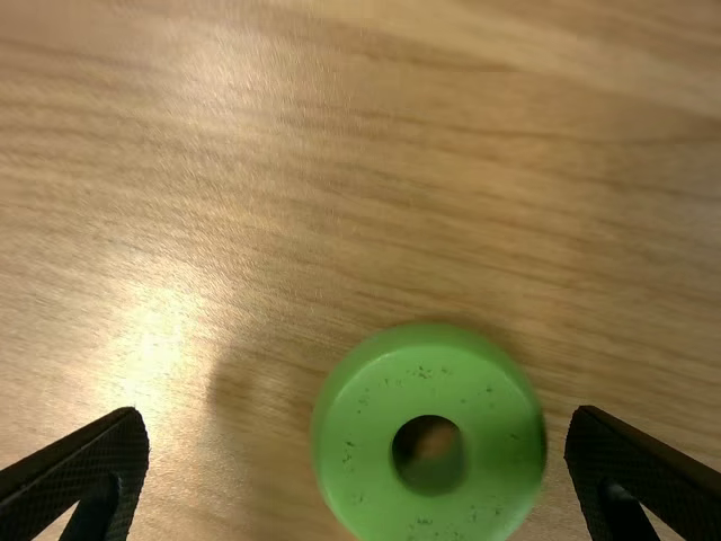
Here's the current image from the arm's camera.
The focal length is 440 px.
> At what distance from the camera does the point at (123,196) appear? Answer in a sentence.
It's roughly 114 mm from the lens.
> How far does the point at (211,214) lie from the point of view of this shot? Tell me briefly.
About 113 mm from the camera.
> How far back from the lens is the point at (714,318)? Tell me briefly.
Close to 106 mm.
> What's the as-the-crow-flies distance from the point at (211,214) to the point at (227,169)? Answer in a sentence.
The distance is about 12 mm.
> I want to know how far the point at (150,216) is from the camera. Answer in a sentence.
I'd estimate 113 mm.
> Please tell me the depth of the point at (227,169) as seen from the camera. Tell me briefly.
112 mm or so.
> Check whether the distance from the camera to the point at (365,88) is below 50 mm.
nope
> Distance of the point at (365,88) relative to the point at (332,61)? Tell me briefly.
Looks like 11 mm.
